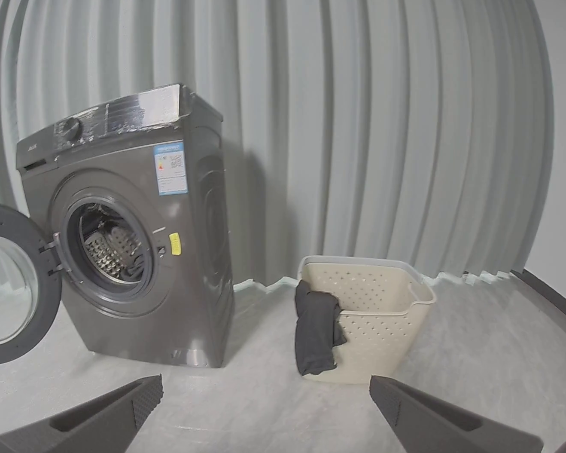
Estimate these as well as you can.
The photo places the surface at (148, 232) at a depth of 50.9 cm.
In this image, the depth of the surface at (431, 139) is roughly 101.0 cm.
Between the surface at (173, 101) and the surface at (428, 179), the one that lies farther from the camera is the surface at (428, 179).
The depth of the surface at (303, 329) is 51.7 cm.
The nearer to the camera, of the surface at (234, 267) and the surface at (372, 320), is the surface at (372, 320).
